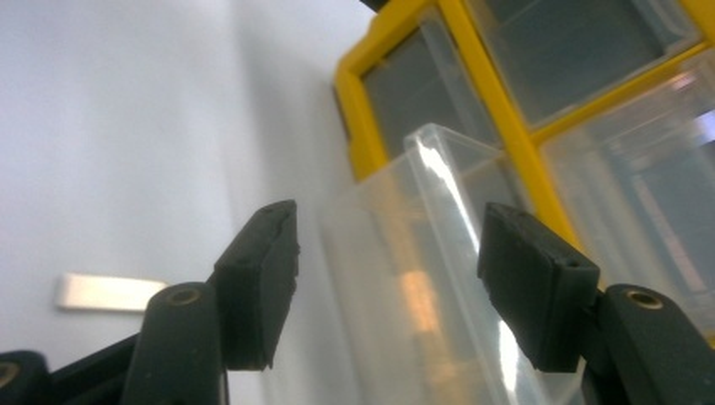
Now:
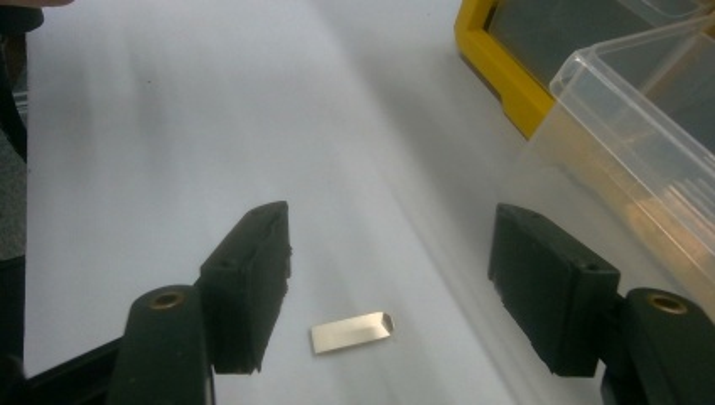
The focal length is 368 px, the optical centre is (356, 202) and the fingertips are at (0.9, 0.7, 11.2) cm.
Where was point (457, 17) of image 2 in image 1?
[344, 56]
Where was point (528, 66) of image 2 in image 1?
[380, 126]
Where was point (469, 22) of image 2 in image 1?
[352, 66]
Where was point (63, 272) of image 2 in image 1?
out of view
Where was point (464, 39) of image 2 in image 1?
[342, 77]
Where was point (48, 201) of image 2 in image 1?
out of view
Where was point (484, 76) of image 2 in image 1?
[345, 116]
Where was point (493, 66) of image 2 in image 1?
[355, 111]
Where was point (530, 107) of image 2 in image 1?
[369, 157]
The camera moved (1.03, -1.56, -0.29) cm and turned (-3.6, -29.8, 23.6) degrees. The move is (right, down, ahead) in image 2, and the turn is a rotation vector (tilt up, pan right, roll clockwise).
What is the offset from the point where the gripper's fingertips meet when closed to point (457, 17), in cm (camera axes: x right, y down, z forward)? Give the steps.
In image 1: (344, 56)
Lens distortion: small
Without the rotation = (344, 56) rotated by (3.6, 29.8, -23.6) degrees = (473, -7)
Parallax in y = -7 - 17 = -24 px
Pixels from centre = -7 - 202 = -209 px
Depth = (focal length * move down - pixels from centre * move ahead) / parallax = (368 * (-1.56) - (-209) * (-0.29)) / (-24) = (-574.08 - 60.61) / (-24) = -634.69 / (-24) = 26.4 cm
Right of the camera = (x - centre x) * depth / focal length = (457 - 356) * 26.4 / 368 = 7.2 cm
Down from the camera = (y - centre y) * depth / focal length = (17 - 202) * 26.4 / 368 = -13.3 cm
From the fingertips = (right, down, depth) - fingertips = (7.2, -13.3, 26.4) - (0.9, 0.7, 11.2) = (6.3, -14.0, 15.2) cm
Between the fingers? no
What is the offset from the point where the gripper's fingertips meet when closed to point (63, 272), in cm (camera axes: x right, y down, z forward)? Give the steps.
In image 1: out of view, so can't triangulate
Depth: about 16.6 cm
Right of the camera: about -13.4 cm
Down from the camera: about 3.2 cm
From the fingertips = (right, down, depth) - fingertips = (-13.4, 3.2, 16.6) - (0.9, 0.7, 11.2) = (-14.3, 2.5, 5.4) cm
Between the fingers? no
